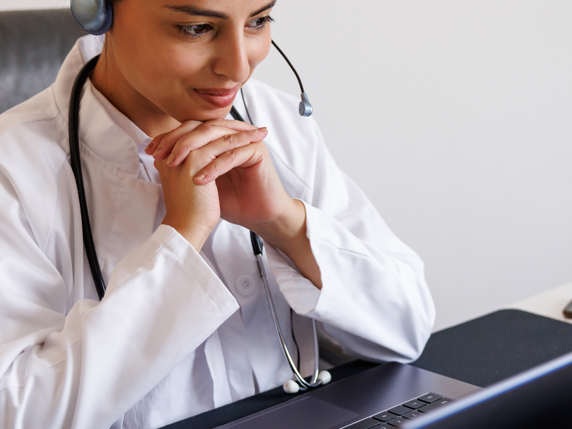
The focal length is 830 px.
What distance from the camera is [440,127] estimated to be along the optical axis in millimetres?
2153

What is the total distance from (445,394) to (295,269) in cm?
26

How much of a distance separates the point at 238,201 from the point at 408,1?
116cm

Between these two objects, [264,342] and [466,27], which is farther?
[466,27]

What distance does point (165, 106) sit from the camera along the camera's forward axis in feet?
3.36

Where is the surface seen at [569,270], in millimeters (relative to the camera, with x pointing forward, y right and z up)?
(2495, 872, -172)

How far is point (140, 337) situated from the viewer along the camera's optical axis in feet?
2.85

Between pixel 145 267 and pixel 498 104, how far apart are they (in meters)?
1.56

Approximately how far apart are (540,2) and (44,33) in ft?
4.59

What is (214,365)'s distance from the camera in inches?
42.6

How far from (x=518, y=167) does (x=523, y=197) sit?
0.09m

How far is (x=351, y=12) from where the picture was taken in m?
1.96

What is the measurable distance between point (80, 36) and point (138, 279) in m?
0.62

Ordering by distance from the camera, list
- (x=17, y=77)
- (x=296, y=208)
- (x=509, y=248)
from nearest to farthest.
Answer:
1. (x=296, y=208)
2. (x=17, y=77)
3. (x=509, y=248)

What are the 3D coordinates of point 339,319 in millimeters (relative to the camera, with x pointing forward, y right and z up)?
(1016, 67, -130)

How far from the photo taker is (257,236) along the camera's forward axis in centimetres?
111

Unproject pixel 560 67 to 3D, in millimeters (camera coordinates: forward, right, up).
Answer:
(2290, 768, 413)

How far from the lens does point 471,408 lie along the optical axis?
0.55m

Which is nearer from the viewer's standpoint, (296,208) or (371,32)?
(296,208)

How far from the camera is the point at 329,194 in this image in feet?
4.05

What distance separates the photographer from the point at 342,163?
81.0 inches

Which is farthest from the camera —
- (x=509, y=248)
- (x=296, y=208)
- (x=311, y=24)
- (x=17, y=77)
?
(x=509, y=248)

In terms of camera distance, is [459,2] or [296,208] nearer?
[296,208]
